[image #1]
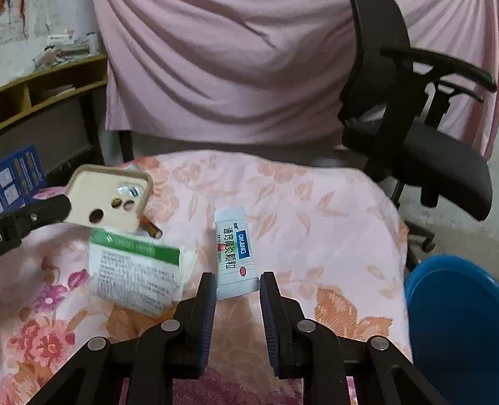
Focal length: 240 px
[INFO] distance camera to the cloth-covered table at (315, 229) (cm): 20.0
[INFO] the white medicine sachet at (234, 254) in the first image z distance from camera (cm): 14.1
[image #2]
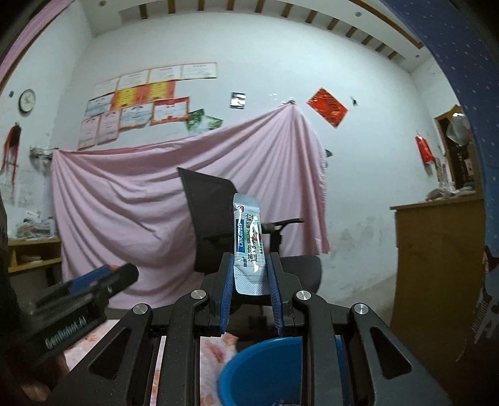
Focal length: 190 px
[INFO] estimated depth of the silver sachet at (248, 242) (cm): 13.5
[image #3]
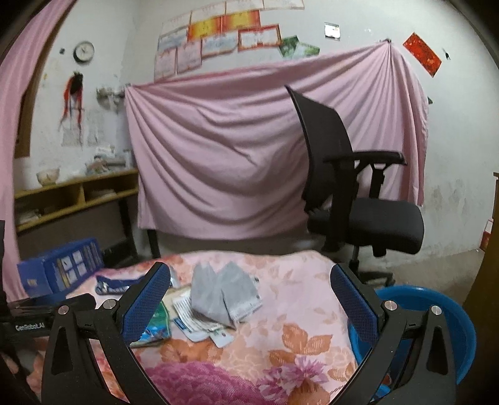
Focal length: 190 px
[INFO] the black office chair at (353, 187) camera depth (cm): 44.5
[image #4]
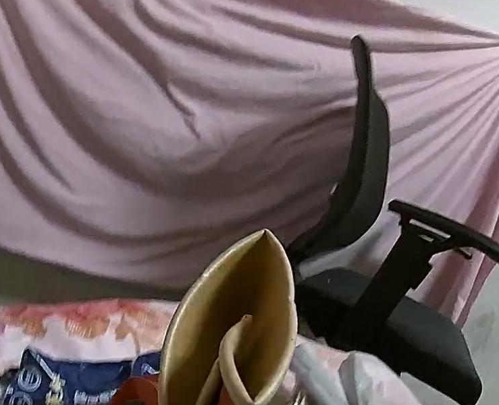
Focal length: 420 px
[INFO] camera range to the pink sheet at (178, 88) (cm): 100.7
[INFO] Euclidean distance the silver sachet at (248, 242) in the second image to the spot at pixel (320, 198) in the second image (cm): 107.5
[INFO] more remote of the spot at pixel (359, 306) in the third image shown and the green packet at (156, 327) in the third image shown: green packet at (156, 327) in the third image shown
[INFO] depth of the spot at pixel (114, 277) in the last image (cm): 103.3
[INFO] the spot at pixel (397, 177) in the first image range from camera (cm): 45.2
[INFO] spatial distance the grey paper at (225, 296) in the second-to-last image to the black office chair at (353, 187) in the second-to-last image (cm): 41.6
